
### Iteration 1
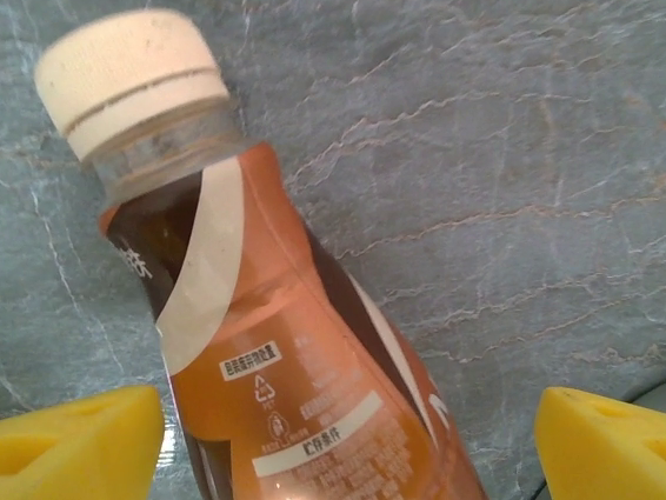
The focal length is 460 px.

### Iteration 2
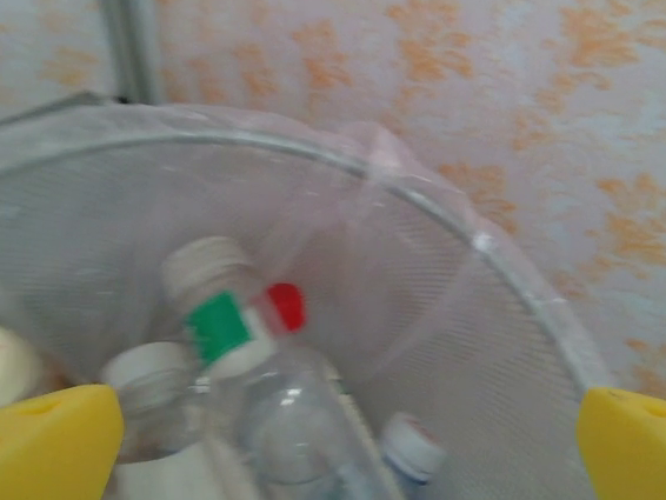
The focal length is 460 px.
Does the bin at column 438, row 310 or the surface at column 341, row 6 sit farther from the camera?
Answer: surface at column 341, row 6
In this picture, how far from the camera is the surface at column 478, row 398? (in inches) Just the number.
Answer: 8.1
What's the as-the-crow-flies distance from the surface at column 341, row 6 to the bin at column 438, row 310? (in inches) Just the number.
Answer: 7.4
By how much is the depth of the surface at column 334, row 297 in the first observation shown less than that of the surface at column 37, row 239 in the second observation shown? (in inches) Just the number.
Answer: 3.4
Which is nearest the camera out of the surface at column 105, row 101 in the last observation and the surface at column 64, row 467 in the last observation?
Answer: surface at column 64, row 467 in the last observation
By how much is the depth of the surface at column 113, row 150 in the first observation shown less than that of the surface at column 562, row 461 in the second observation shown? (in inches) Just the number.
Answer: 3.3
